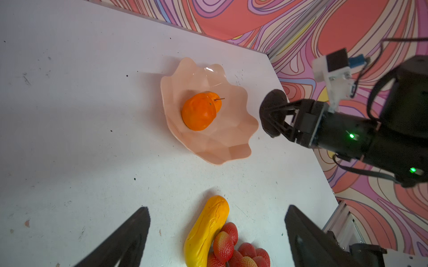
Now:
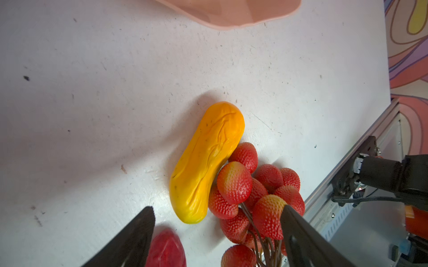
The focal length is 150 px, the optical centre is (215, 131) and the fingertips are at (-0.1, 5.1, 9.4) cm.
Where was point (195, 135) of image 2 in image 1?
[202, 213]
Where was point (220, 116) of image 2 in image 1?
[216, 203]
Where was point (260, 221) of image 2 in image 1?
out of view
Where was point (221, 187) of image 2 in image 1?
[215, 248]
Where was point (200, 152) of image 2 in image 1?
[205, 222]
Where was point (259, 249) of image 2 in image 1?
out of view
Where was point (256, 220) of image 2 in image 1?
out of view
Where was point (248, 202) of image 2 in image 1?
[232, 263]
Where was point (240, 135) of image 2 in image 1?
[226, 214]
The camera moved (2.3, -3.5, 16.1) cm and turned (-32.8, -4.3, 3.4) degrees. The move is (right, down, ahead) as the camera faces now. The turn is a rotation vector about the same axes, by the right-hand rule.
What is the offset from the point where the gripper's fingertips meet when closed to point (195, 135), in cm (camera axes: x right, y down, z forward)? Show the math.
In image 1: (202, 213)
Lens distortion: small
With the camera's turn undone = (202, 213) rotated by (32.8, 4.3, -3.4) degrees = (216, 120)
Disparity in x = 216 - 195 = 21 px
Pixels from centre = 216 - 215 = 1 px
Depth = (focal length * move right - pixels from centre * move ahead) / disparity = (150 * 2.3 - 1 * 16.1) / 21 = (345 - 16.1) / 21 = 328.9 / 21 = 15.7 cm
Right of the camera = (x - centre x) * depth / focal length = (195 - 215) * 15.7 / 150 = -2.1 cm
Down from the camera = (y - centre y) * depth / focal length = (135 - 131) * 15.7 / 150 = 0.4 cm
Offset = (right, down, depth) - fingertips = (-2.1, 0.4, 15.7) - (-0.1, 5.1, 9.4) = (-2.0, -4.7, 6.3) cm
Between the fingers? no
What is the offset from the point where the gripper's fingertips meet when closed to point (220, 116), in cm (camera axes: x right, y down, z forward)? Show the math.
In image 1: (216, 203)
Lens distortion: small
With the camera's turn undone = (216, 203) rotated by (32.8, 4.3, -3.4) degrees = (228, 112)
Disparity in x = 228 - 220 = 8 px, too small to triangulate
Depth by eye: about 15.0 cm
Right of the camera = (x - centre x) * depth / focal length = (220 - 215) * 15.0 / 150 = 0.5 cm
Down from the camera = (y - centre y) * depth / focal length = (116 - 131) * 15.0 / 150 = -1.5 cm
Offset = (right, down, depth) - fingertips = (0.5, -1.5, 15.0) - (-0.1, 5.1, 9.4) = (0.6, -6.6, 5.6) cm
Between the fingers? no
